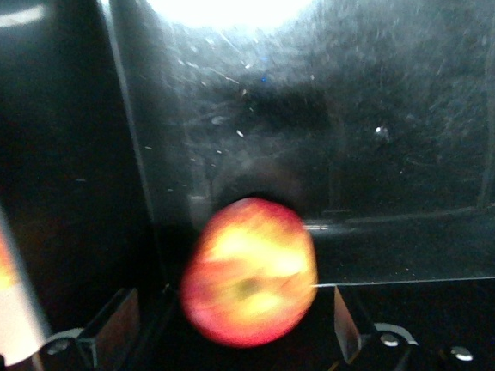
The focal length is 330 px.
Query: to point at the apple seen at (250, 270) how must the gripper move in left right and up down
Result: Right 0.5 centimeters, up 0.7 centimeters
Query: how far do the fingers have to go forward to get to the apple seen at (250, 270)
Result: 1.2 centimeters
